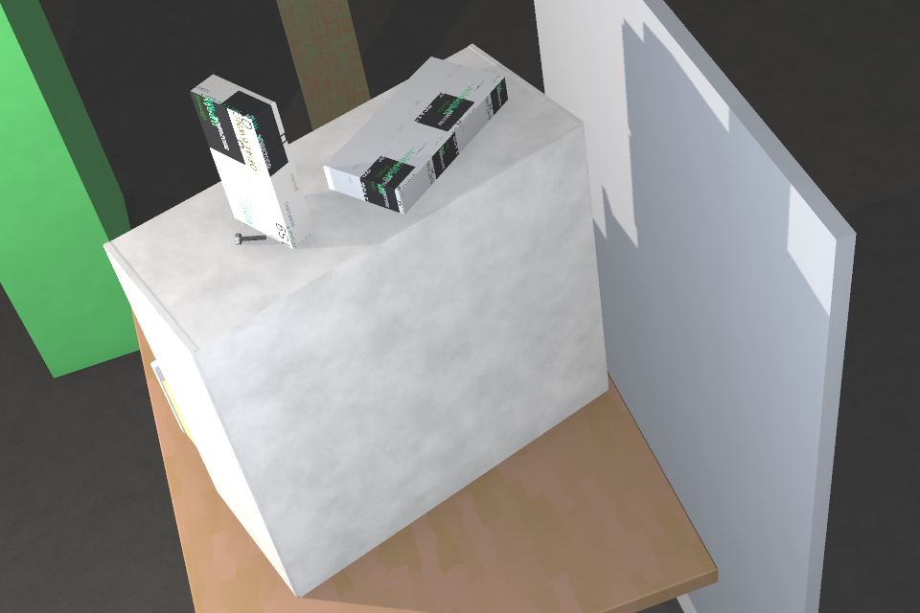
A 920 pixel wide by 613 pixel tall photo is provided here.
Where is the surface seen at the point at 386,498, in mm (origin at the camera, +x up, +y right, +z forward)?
(-232, -89, 1609)

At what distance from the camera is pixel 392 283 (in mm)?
1406

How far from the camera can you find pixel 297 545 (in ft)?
5.105

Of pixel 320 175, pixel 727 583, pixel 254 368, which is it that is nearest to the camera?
pixel 254 368

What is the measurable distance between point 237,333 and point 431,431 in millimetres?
355

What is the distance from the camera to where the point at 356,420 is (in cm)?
149.6

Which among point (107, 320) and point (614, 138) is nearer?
point (614, 138)

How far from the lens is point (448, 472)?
165.6cm

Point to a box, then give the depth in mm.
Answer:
[253,159], 1303 mm

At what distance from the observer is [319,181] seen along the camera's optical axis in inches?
56.88

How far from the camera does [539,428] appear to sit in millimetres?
1723

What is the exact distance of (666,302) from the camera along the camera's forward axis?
1830 mm

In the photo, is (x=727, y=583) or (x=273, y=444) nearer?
(x=273, y=444)

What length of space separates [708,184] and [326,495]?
563 mm

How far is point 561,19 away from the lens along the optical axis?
1.880 meters

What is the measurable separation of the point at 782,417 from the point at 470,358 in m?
0.364

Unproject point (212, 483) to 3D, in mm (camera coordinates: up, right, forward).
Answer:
(-233, -327, 1757)

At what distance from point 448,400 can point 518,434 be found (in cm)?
16.3
